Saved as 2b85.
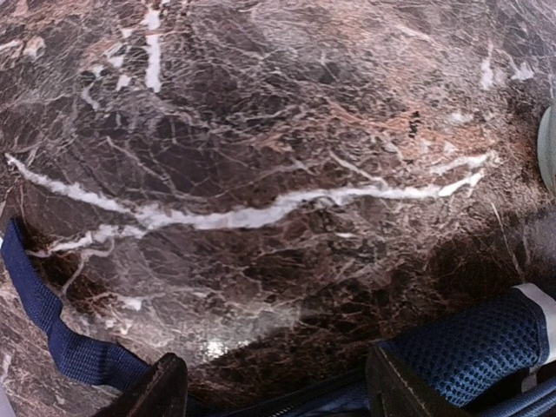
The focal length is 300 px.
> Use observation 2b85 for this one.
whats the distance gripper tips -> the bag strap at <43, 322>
4.3 in.
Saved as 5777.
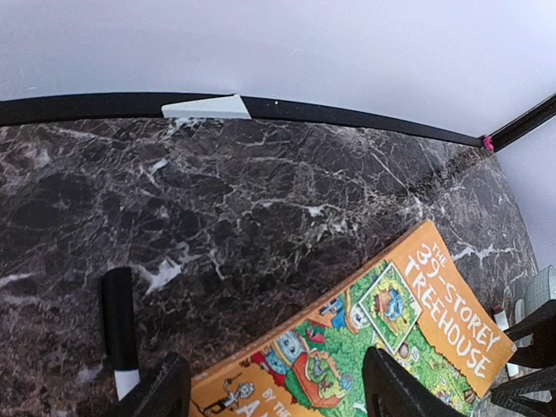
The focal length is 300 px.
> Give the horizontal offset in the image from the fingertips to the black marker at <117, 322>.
Left by 2.4 in.
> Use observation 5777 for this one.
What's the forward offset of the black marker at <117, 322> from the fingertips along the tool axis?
0.4 in.
